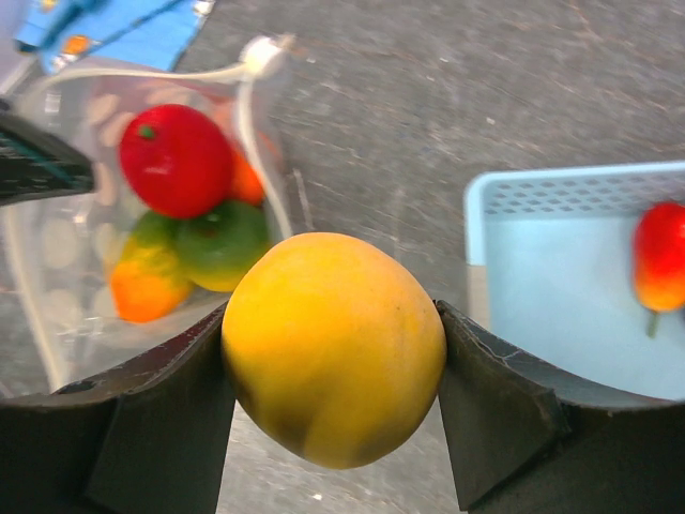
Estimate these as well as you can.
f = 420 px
Tell me the distance from the viewpoint to the spot at pixel (92, 24). Report lengths in centimetres. Format: JSON -> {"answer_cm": 47.6}
Any idea how far the spot at pixel (226, 326) is from the spot at pixel (504, 81), in centimetres? Format: JSON -> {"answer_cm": 38.4}
When you look at this photo, can you tell me which of the two, the spot at pixel (135, 172) or the spot at pixel (226, 326), is positioned farther away from the camera that took it? Format: JSON -> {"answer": "spot at pixel (135, 172)"}
Which has the larger distance to the camera, the spot at pixel (442, 304) or the spot at pixel (154, 266)? Format: JSON -> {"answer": "spot at pixel (154, 266)"}
Can you measure the spot at pixel (92, 24) to the spot at pixel (442, 304), in centimetres? Format: JSON -> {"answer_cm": 54.6}
